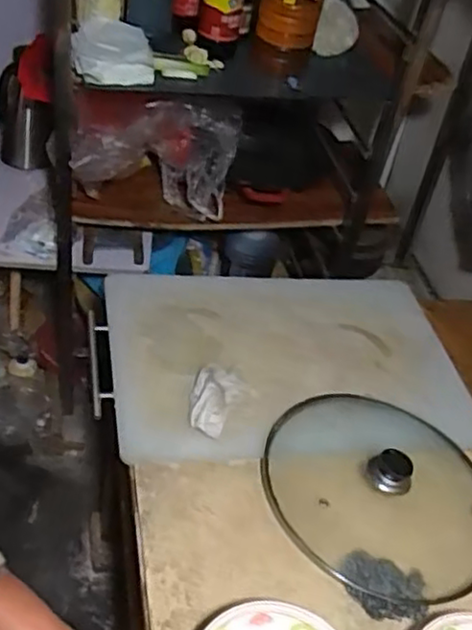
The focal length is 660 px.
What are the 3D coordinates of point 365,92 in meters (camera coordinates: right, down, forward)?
(0.239, -0.416, 1.268)

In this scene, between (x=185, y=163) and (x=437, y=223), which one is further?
(x=437, y=223)

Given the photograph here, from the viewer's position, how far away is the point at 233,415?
0.88m

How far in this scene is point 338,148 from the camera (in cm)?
169.9

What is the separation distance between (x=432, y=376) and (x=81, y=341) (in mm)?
874

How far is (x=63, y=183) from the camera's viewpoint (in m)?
1.24

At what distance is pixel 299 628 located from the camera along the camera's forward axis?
0.67 m

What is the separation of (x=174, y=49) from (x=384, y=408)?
29.75 inches

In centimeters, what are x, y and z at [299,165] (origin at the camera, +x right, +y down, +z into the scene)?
(14.7, -35.0, 157.4)

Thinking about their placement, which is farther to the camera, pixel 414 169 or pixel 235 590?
pixel 414 169

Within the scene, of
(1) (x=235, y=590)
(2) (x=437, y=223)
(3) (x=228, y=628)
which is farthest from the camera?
(2) (x=437, y=223)

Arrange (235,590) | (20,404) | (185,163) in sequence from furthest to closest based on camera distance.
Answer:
(20,404)
(185,163)
(235,590)

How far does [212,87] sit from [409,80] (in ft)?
1.56

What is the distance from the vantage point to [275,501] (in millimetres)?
807

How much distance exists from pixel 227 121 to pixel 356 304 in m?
0.53

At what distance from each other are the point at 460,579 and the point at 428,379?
0.999ft

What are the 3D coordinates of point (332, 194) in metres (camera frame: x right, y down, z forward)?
(0.211, -0.267, 1.489)

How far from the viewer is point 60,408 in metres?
1.63

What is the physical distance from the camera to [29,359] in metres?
1.61

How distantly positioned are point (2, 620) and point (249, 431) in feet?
1.57

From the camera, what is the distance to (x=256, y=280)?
110.6 cm

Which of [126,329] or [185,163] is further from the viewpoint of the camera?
[185,163]

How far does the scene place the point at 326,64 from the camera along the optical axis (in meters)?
1.28
